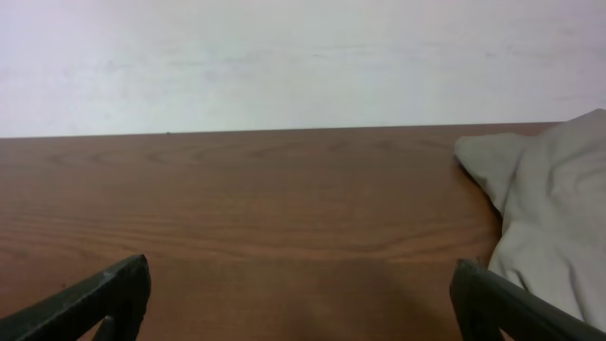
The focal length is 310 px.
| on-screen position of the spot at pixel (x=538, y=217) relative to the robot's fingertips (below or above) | above |
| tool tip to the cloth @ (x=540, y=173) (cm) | 36.8 |
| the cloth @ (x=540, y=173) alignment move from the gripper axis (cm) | right 26.8 / down 7.6 |
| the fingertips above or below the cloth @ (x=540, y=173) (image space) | below |
